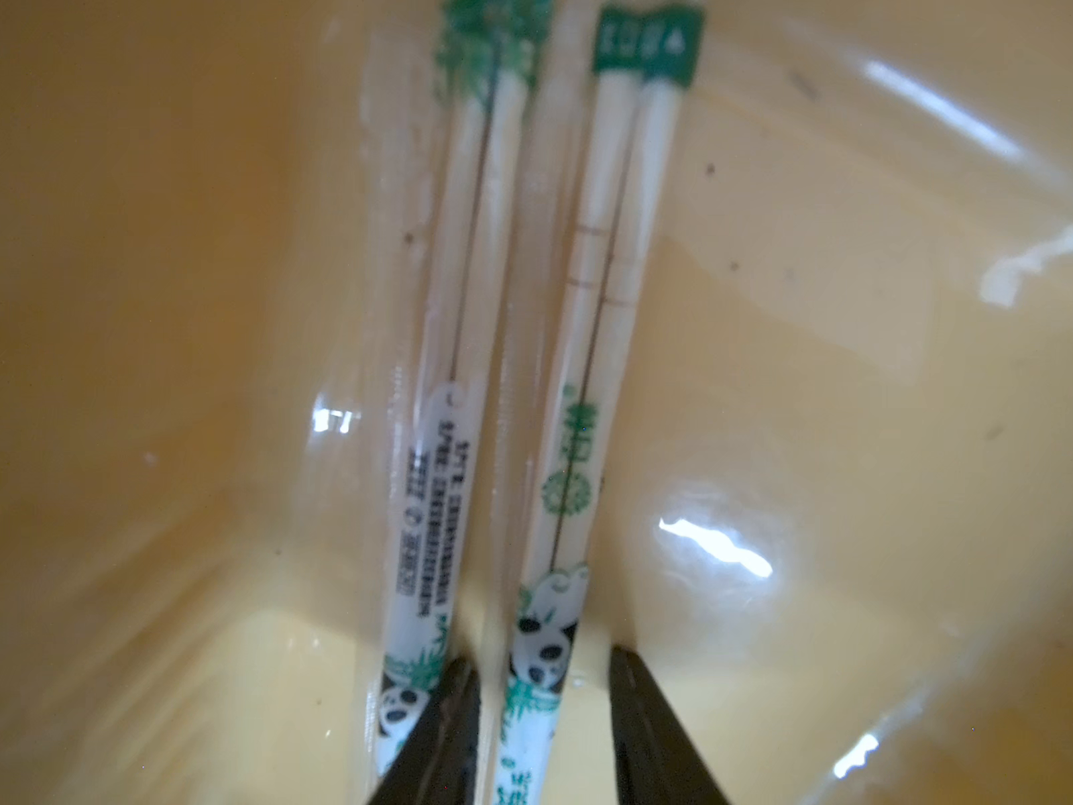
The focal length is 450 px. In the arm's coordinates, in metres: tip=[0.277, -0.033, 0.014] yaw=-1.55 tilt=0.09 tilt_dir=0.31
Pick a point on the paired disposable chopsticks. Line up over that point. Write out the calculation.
Paired disposable chopsticks: pixel (583, 391)
Where the gripper would land: (551, 661)
Offset right in the picture ≈ 0.005 m
Offset up in the picture ≈ 0.058 m
Picture right, in the arm's axes = (cos(yaw), sin(yaw)) = (cos(-1.55), sin(-1.55)) = (0.021, -1.000)
Picture up, in the arm's axes = (-sin(yaw), cos(yaw)) = (1.000, 0.021)
Move = offset right × picture right + offset up × picture up = 0.005 × (0.021, -1.000) + 0.058 × (1.000, 0.021) = (0.058, -0.004) m
New position = tip + move = (0.277, -0.033) + (0.058, -0.004) = (0.335, -0.037) m
Distance to move = √(0.058² + (-0.004)²) = 0.058 m
Already lined up (within 0.02 m)? 0.058 ≥ 0.02, so no
